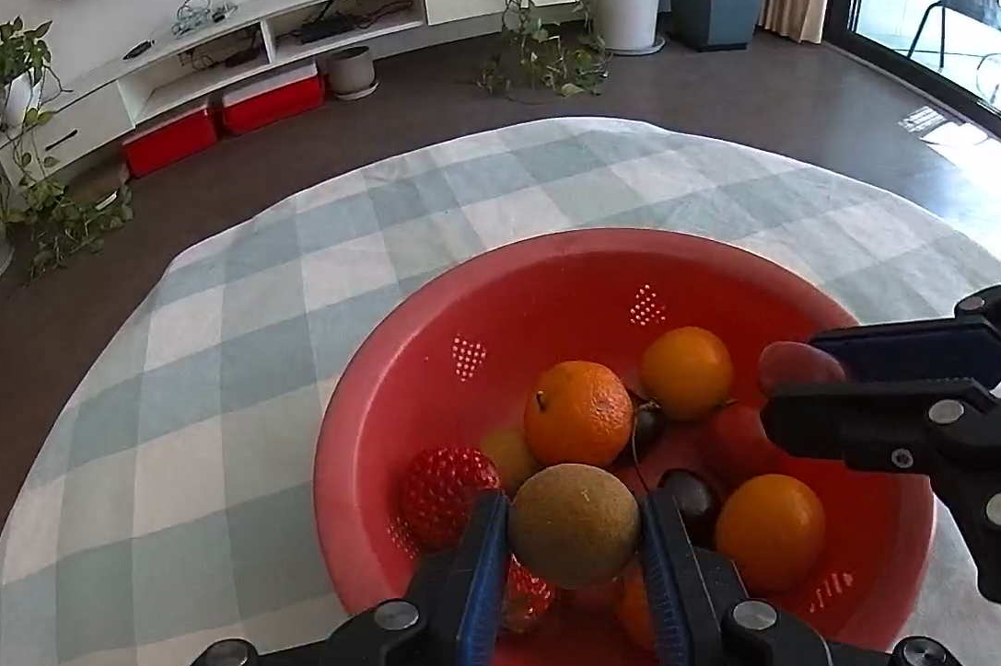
**Would `dist(the red colander located at (405, 362)) > dist(the brownish-green kiwi located at (575, 524))` evaluate to true, with dist measured from the camera?**
yes

**To swap the places of the red colander located at (405, 362) and the brownish-green kiwi located at (575, 524), which way in the image must the red colander located at (405, 362) move, right or left?**
right

**After turning this image a quarter turn clockwise, is the brownish-green kiwi located at (575, 524) below or above the red colander located at (405, 362)?**
below

**Were the photo printed and hung upside down on a wall, which of the red colander located at (405, 362) or the brownish-green kiwi located at (575, 524) would be seen nearer the ceiling?**
the brownish-green kiwi

**If rows were numbered upward starting from the bottom edge, which of the brownish-green kiwi located at (575, 524) or the red colander located at (405, 362) would be in a lower-numbered row?**
the brownish-green kiwi

